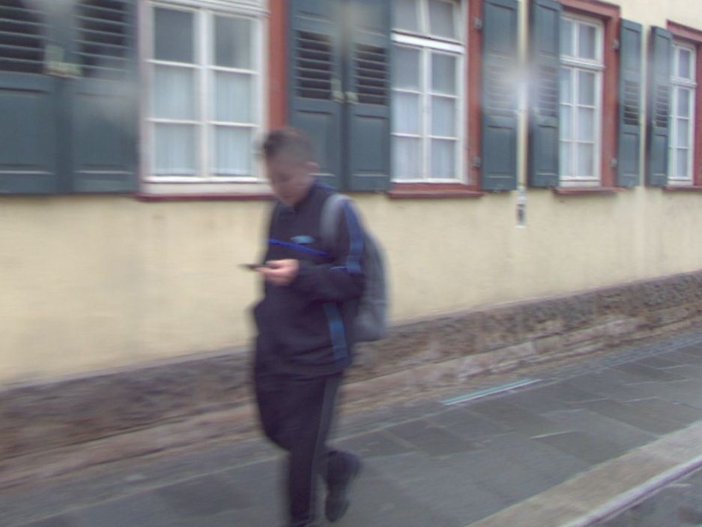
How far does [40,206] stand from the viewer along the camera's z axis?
3.47m

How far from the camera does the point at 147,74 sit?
13.0 ft

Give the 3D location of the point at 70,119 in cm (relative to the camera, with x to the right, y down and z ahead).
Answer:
(-138, -68, 347)

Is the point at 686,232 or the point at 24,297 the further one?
the point at 686,232

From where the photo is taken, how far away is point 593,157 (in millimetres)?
7564

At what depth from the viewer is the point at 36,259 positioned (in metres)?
3.47

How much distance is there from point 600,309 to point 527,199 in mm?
1438

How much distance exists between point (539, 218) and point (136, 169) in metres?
3.95

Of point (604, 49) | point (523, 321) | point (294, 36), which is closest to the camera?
point (294, 36)

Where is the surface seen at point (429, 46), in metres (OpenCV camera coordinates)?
(0.57, -1.56, 5.65)

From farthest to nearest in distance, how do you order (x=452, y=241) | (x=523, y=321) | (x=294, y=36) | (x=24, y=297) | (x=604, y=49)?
1. (x=604, y=49)
2. (x=523, y=321)
3. (x=452, y=241)
4. (x=294, y=36)
5. (x=24, y=297)

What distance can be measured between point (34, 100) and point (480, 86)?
145 inches

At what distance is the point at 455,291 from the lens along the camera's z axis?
5896mm

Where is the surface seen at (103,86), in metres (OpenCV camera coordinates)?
(-1.24, -0.86, 3.56)

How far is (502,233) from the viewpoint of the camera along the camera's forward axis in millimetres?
6287

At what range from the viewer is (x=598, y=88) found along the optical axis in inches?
297

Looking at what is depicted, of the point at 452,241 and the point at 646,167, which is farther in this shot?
the point at 646,167

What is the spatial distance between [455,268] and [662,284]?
10.8ft

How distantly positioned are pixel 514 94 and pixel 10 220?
13.8 ft

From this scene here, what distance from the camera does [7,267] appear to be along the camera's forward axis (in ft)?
11.0

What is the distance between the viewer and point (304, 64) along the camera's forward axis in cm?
457

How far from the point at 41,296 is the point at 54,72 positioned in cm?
106

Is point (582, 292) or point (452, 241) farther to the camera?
point (582, 292)
